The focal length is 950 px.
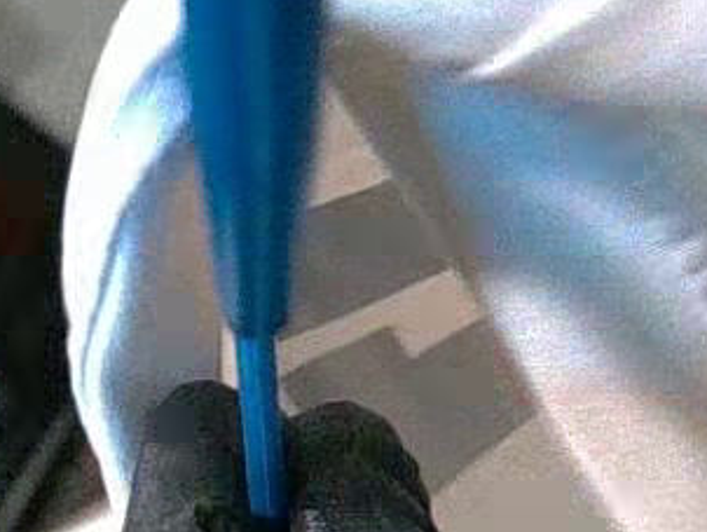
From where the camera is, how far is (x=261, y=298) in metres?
0.074

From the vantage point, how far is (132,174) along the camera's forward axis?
98mm

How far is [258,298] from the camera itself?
74 mm

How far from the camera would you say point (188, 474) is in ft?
0.250

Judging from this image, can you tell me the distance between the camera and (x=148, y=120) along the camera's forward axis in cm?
9.2

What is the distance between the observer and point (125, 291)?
0.345 feet

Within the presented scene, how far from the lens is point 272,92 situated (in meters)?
0.063

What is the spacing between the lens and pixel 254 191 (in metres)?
0.068
